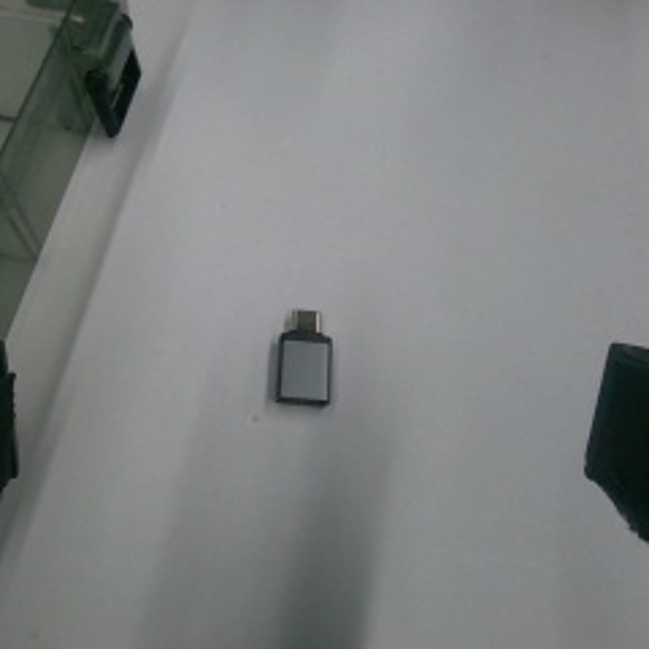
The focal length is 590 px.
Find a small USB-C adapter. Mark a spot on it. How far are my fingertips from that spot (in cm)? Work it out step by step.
Where the fingertips would meet: pixel (299, 363), depth ≈ 11.4 cm
Small USB-C adapter: pixel (306, 344), depth ≈ 16.0 cm
Forward = object depth - fingertip depth = 16.0 - 11.4 = 4.6 cm
Right of the fingertips ≈ 0.6 cm
Down from the fingertips ≈ -0.2 cm
Straight-line distance = √(forward² + right² + down²) = √(4.6² + 0.6² + (-0.2)²) = 4.6 cm
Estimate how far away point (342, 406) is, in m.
0.16
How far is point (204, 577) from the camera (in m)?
0.14
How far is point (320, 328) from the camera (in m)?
0.17
